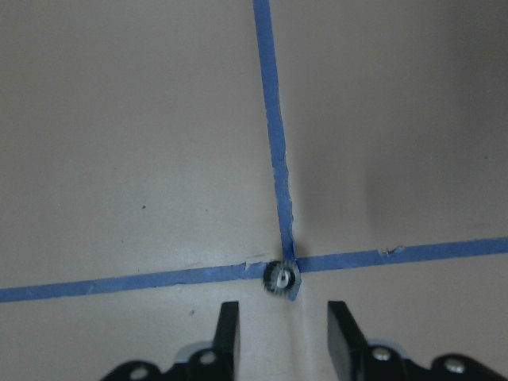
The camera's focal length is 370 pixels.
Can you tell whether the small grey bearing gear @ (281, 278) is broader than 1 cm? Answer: Yes
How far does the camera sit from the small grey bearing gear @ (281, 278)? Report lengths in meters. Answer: About 0.240 m
